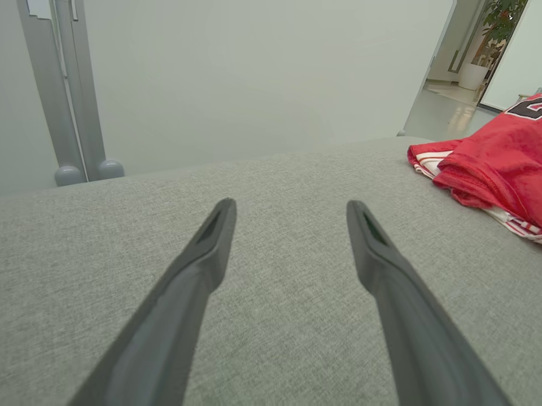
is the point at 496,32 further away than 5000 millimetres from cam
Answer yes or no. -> No.
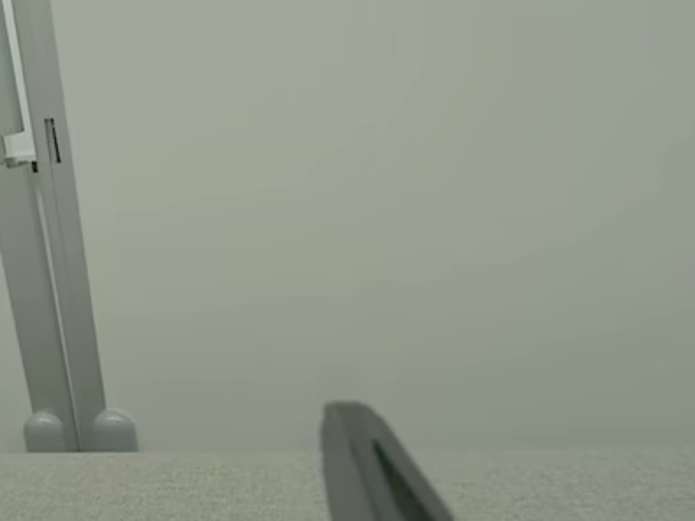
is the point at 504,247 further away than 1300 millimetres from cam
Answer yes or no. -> No.
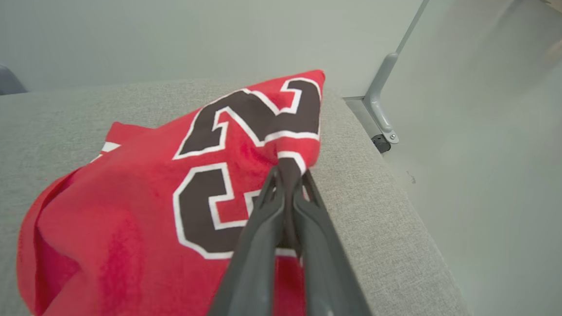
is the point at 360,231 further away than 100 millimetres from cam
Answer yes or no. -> Yes.
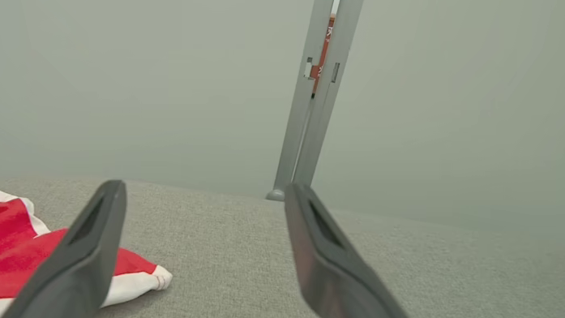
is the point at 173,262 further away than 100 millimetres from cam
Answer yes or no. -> Yes.
